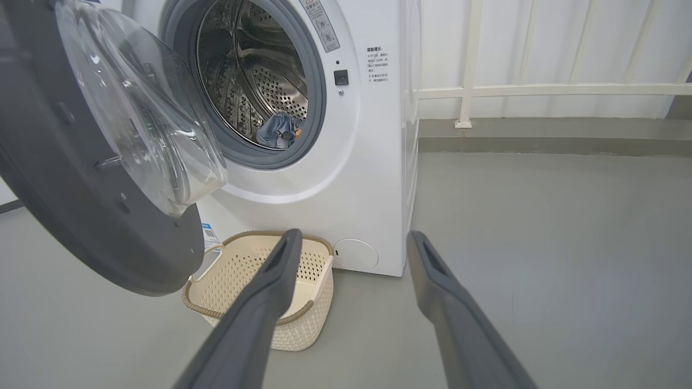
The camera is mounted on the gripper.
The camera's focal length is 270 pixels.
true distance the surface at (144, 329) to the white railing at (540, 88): 152.2 centimetres.
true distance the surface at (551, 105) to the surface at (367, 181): 114.7 centimetres.
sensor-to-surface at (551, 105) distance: 114.8 centimetres.
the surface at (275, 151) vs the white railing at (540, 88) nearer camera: The surface at (275, 151).
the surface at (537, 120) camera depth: 118.4 centimetres.
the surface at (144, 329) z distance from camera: 59.1 centimetres.
